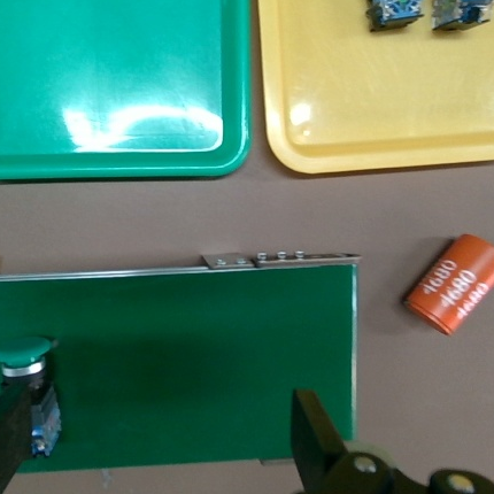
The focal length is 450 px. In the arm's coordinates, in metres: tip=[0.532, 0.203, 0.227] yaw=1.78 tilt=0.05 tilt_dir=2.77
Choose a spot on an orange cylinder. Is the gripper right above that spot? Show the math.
Orange cylinder: pixel (469, 270)
Going straight down, the gripper lands at: (171, 304)
Error right in the image ≈ 0.247 m
Error up in the image ≈ 0.015 m
Image right, in the arm's axes = (cos(yaw), sin(yaw)) = (cos(1.78), sin(1.78)) = (-0.208, 0.978)
Image up, in the arm's axes = (-sin(yaw), cos(yaw)) = (-0.978, -0.208)
Move = error right * image right + error up * image up = 0.247 * (-0.208, 0.978) + 0.015 * (-0.978, -0.208) = (-0.066, 0.238) m
Goal = tip + move = (0.532, 0.203) + (-0.066, 0.238) = (0.466, 0.441) m
Length of the move = sqrt((-0.066)^2 + 0.238^2) = 0.247 m
Lined up (within 0.02 m)? 0.247 >= 0.02, so no
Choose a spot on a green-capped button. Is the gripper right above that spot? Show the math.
Green-capped button: pixel (16, 354)
Going straight down, the gripper lands at: (171, 304)
Error right in the image ≈ -0.110 m
Error up in the image ≈ -0.030 m
Image right, in the arm's axes = (cos(yaw), sin(yaw)) = (cos(1.78), sin(1.78)) = (-0.208, 0.978)
Image up, in the arm's axes = (-sin(yaw), cos(yaw)) = (-0.978, -0.208)
Move = error right * image right + error up * image up = -0.110 * (-0.208, 0.978) + (-0.030) * (-0.978, -0.208) = (0.052, -0.101) m
Goal = tip + move = (0.532, 0.203) + (0.052, -0.101) = (0.584, 0.102) m
Length of the move = sqrt(0.052^2 + (-0.101)^2) = 0.114 m
Lined up (within 0.02 m)? 0.114 >= 0.02, so no
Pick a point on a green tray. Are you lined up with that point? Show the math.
Green tray: pixel (75, 70)
Going straight down, the gripper lands at: (171, 304)
Error right in the image ≈ -0.079 m
Error up in the image ≈ 0.187 m
Image right, in the arm's axes = (cos(yaw), sin(yaw)) = (cos(1.78), sin(1.78)) = (-0.208, 0.978)
Image up, in the arm's axes = (-sin(yaw), cos(yaw)) = (-0.978, -0.208)
Move = error right * image right + error up * image up = -0.079 * (-0.208, 0.978) + 0.187 * (-0.978, -0.208) = (-0.166, -0.116) m
Goal = tip + move = (0.532, 0.203) + (-0.166, -0.116) = (0.366, 0.087) m
Length of the move = sqrt((-0.166)^2 + (-0.116)^2) = 0.203 m
Lined up (within 0.02 m)? 0.203 >= 0.02, so no
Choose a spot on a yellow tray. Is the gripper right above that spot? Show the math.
Yellow tray: pixel (415, 95)
Going straight down, the gripper lands at: (171, 304)
Error right in the image ≈ 0.215 m
Error up in the image ≈ 0.166 m
Image right, in the arm's axes = (cos(yaw), sin(yaw)) = (cos(1.78), sin(1.78)) = (-0.208, 0.978)
Image up, in the arm's axes = (-sin(yaw), cos(yaw)) = (-0.978, -0.208)
Move = error right * image right + error up * image up = 0.215 * (-0.208, 0.978) + 0.166 * (-0.978, -0.208) = (-0.207, 0.176) m
Goal = tip + move = (0.532, 0.203) + (-0.207, 0.176) = (0.325, 0.379) m
Length of the move = sqrt((-0.207)^2 + 0.176^2) = 0.272 m
Lined up (within 0.02 m)? 0.272 >= 0.02, so no
